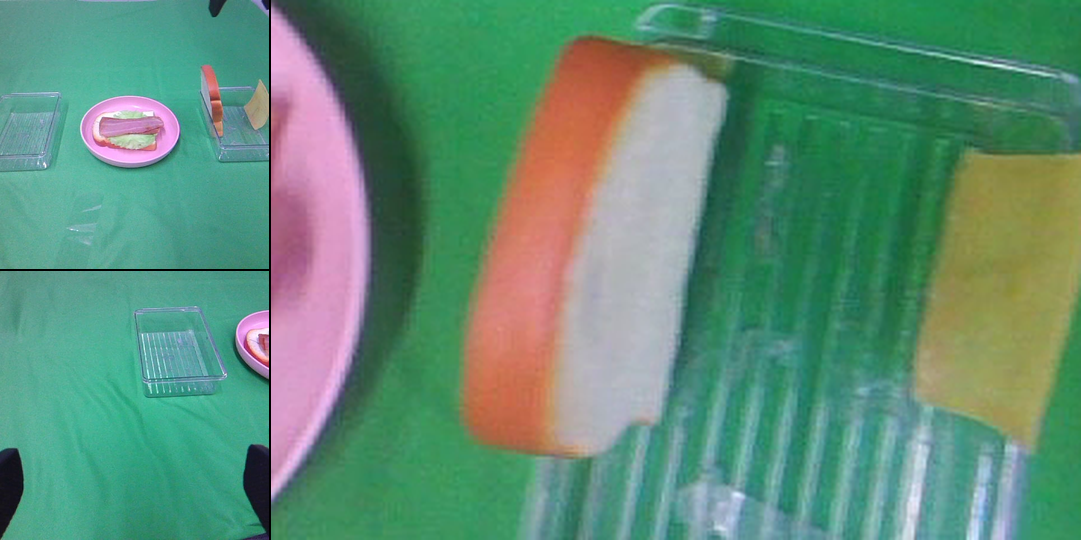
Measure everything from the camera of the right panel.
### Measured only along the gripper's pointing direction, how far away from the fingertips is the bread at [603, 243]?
The forward offset of the bread at [603, 243] from the gripper's fingertips along the gripper's pointing direction is 13.3cm.

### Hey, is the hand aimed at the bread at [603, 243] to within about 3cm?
No.

